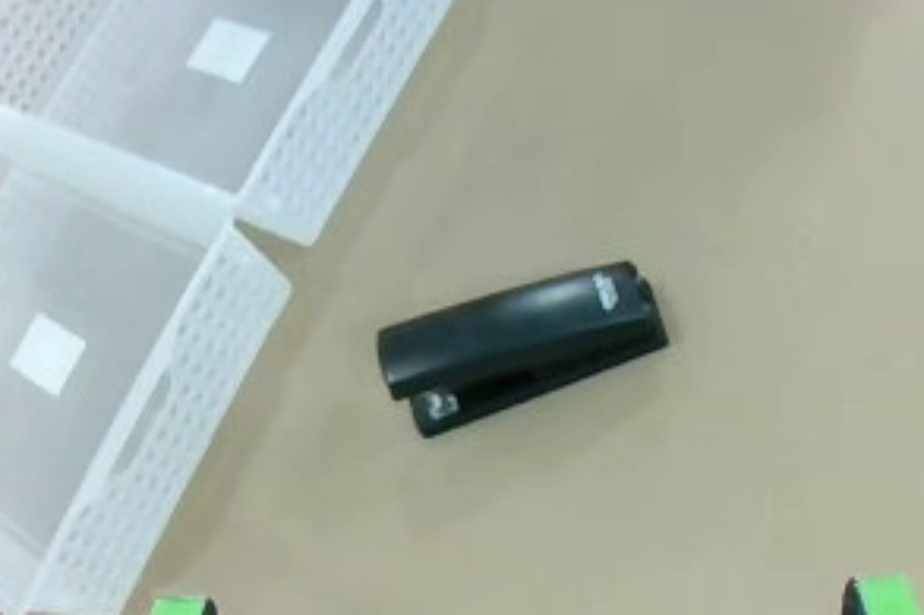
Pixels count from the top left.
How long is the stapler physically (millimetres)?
116
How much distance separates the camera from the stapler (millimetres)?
463
